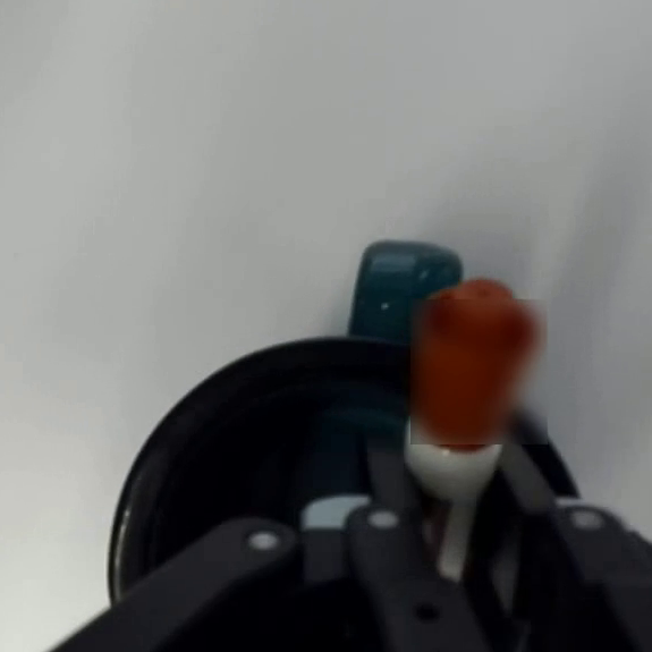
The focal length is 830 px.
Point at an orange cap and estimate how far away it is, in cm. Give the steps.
Position in the image: (481, 330)
Edge pixels: (459, 449), (487, 280)
Size in the image = sqrt((487 - 459)**2 + (449 - 280)**2) = 171 px
Actual size ~ 3.1 cm
Depth = focal length * actual size / size in the image = 830 * 3.1 / 171 = 15.0 cm
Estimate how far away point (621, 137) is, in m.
0.27
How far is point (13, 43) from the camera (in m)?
0.29
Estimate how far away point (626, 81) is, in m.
0.28
